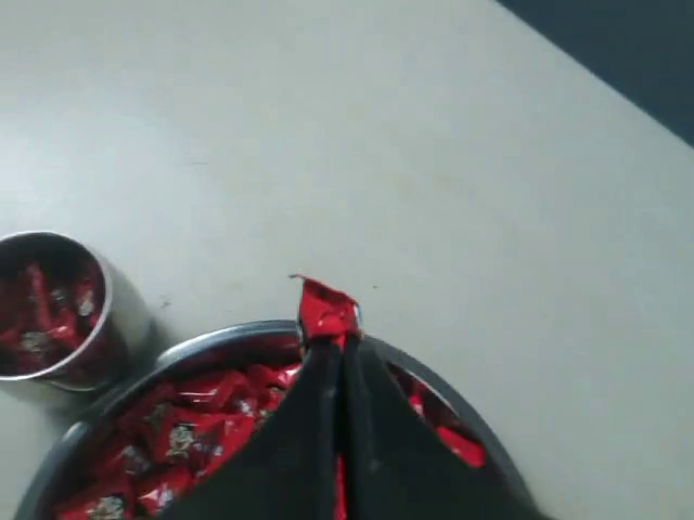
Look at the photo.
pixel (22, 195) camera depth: 13 in
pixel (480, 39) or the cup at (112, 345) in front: the cup at (112, 345)
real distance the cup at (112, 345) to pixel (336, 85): 10 in
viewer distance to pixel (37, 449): 11 in
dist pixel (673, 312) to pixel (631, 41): 9 in
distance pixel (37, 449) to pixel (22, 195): 6 in
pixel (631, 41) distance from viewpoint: 17 in
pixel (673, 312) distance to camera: 13 in
